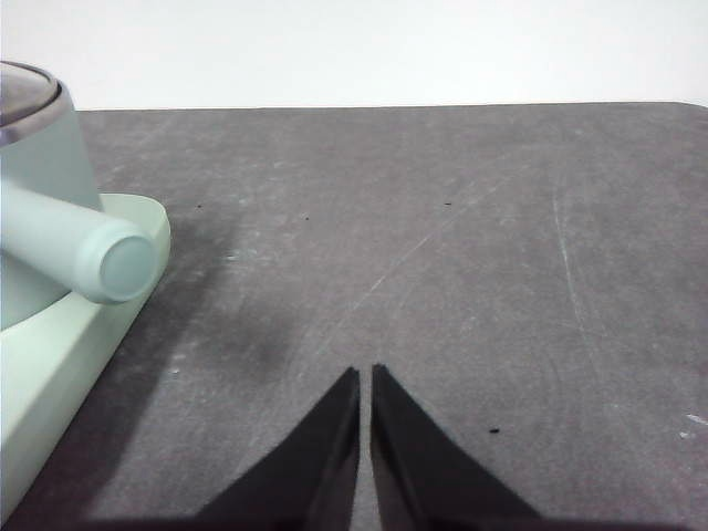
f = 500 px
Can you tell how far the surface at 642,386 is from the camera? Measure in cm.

27.1

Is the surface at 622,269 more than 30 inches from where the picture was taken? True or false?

False.

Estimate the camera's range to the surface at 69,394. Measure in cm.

22.2

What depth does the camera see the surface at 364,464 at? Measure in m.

0.235

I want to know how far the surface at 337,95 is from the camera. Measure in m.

0.677

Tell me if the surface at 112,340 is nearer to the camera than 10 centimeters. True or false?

False.

